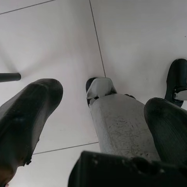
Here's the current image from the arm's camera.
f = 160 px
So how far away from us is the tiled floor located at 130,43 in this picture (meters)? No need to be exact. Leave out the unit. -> 0.56
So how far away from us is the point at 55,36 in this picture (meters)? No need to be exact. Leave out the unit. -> 0.57
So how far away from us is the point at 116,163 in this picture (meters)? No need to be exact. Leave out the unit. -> 0.05
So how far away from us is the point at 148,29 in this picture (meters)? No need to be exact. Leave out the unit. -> 0.55
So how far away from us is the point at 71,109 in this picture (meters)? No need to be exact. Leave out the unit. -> 0.61
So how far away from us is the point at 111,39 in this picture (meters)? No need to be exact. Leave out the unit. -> 0.56
